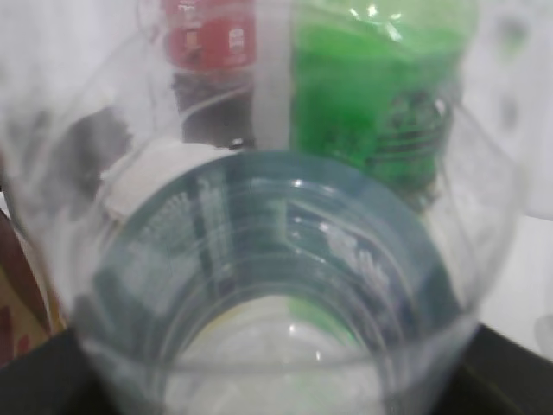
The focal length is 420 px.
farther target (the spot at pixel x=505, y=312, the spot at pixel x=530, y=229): The spot at pixel x=530, y=229
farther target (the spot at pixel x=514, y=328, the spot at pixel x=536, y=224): The spot at pixel x=536, y=224
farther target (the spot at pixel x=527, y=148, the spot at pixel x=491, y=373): The spot at pixel x=527, y=148
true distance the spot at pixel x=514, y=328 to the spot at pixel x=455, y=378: 18.0 centimeters
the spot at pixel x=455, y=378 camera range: 6.2 centimeters
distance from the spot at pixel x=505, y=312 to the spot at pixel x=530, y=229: 8.8 centimeters
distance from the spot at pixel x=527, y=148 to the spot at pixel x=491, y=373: 26.9 centimeters
